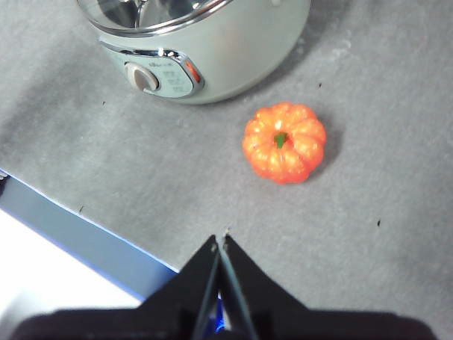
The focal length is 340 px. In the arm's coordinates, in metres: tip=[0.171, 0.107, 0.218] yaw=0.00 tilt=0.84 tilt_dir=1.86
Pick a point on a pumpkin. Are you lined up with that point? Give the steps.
Pumpkin: at (285, 143)
Where the gripper would land if lowered vertically: (284, 294)
Gap right in the picture: about 0.016 m
Gap up in the picture: about 0.131 m
Picture right, in the arm's axes = (cos(yaw), sin(yaw)) = (cos(0.00), sin(0.00)) = (1.000, 0.000)
Picture up, in the arm's axes = (-sin(yaw), cos(yaw)) = (0.000, 1.000)
Move = gap right * picture right + gap up * picture up = 0.016 * (1.000, 0.000) + 0.131 * (0.000, 1.000) = (0.016, 0.131) m
Target = tip + move = (0.171, 0.107) + (0.016, 0.131) = (0.187, 0.238) m
Length of the move = sqrt(0.016^2 + 0.131^2) = 0.132 m
Lined up (within 0.02 m)? 0.132 >= 0.02, so no
